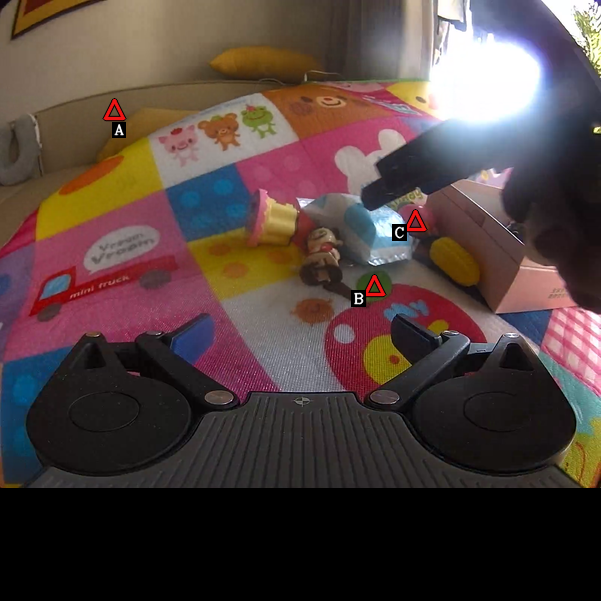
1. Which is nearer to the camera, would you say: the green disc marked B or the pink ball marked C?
green disc
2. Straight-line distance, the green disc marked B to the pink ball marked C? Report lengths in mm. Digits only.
116
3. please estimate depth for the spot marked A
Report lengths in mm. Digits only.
789
